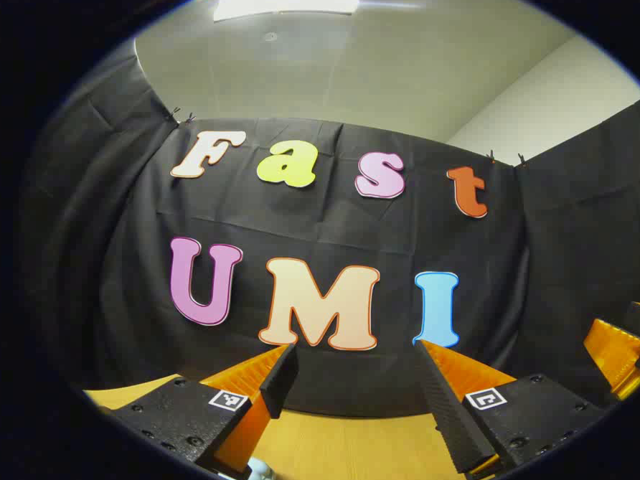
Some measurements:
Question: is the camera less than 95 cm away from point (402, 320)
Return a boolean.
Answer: True

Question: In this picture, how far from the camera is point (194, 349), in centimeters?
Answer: That's 60.2 cm.

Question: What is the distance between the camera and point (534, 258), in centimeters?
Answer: Maybe 54.6 cm.

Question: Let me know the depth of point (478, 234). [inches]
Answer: Somewhere near 26.1 in.

